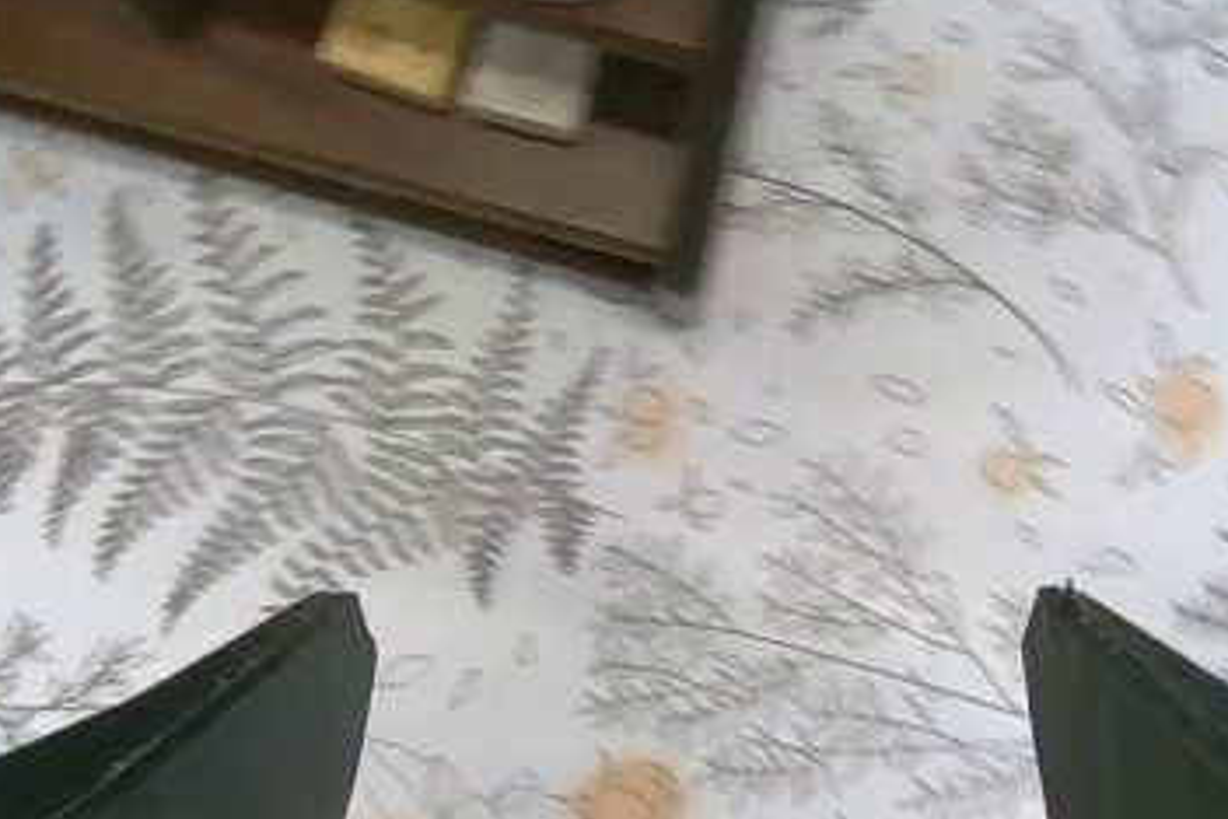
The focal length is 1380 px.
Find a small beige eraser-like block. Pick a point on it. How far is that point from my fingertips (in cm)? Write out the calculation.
Where the fingertips would meet: pixel (695, 623), depth ≈ 14.9 cm
Small beige eraser-like block: pixel (533, 78), depth ≈ 24.1 cm
Forward = object depth − fingertip depth = 24.1 − 14.9 = 9.2 cm
Right of the fingertips ≈ -2.9 cm
Down from the fingertips ≈ -8.4 cm
Total distance = √(forward² + right² + down²) = √(9.2² + (-2.9)² + (-8.4)²) = 12.8 cm
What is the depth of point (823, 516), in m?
0.29
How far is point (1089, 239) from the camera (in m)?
0.30
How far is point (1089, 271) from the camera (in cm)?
30.1
